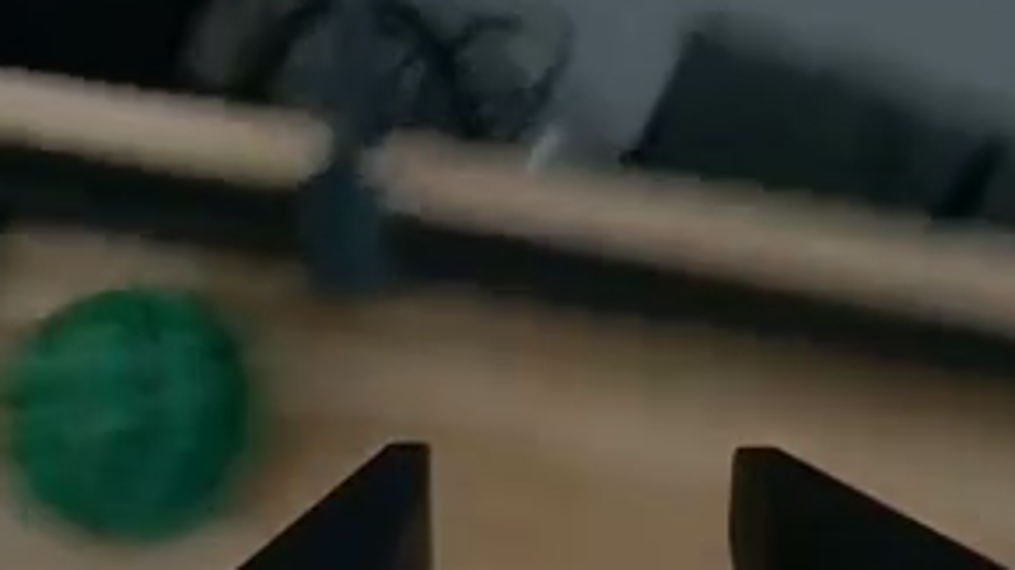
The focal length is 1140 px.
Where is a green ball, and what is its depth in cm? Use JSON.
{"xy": [131, 403], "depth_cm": 25.5}
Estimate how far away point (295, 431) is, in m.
0.309
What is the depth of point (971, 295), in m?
0.316
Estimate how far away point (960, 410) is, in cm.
31.7
